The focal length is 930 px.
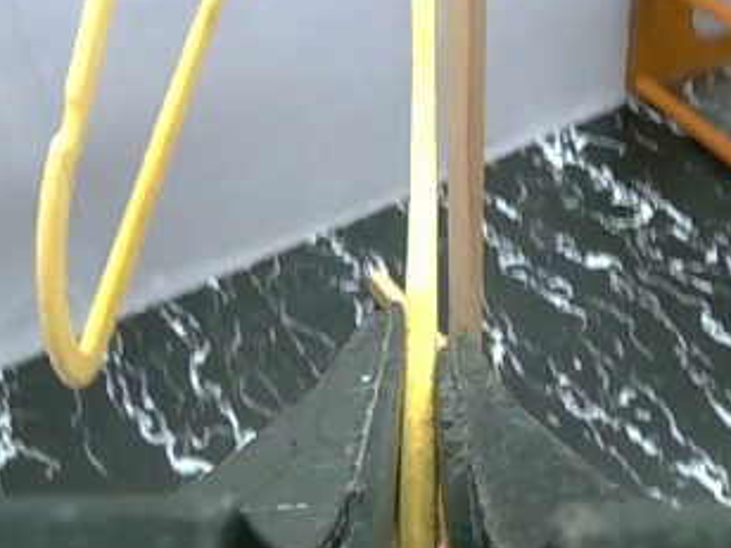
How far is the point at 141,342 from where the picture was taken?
2.641ft

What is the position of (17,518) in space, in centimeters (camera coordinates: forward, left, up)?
(3.6, 1.3, -0.9)

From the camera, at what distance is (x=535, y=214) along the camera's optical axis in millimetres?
878

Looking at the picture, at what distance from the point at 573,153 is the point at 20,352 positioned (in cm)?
55.3

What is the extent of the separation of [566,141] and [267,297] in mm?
357

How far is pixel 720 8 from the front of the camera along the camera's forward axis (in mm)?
841

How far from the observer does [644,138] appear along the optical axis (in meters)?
0.95

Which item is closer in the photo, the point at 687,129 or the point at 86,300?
the point at 86,300

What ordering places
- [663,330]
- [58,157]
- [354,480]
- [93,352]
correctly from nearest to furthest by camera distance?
1. [354,480]
2. [58,157]
3. [93,352]
4. [663,330]

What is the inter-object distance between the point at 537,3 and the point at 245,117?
0.31 metres

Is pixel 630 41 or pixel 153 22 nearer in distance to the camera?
pixel 153 22

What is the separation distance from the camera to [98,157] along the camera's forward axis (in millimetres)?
752

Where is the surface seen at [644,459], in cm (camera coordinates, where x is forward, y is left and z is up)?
(68.0, -20.6, -13.6)

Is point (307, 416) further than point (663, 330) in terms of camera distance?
No

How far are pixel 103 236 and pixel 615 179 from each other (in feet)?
1.59

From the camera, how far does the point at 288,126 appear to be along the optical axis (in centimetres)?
82.0

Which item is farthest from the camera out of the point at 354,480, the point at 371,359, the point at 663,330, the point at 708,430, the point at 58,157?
the point at 663,330

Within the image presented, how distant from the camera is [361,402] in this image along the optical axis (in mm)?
108

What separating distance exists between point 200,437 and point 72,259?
19.4cm

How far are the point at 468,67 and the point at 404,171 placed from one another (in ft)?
1.31

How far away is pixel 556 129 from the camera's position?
97.1cm

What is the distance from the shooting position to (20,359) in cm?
80.0

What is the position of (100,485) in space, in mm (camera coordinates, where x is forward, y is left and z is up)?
(706, 193, -154)
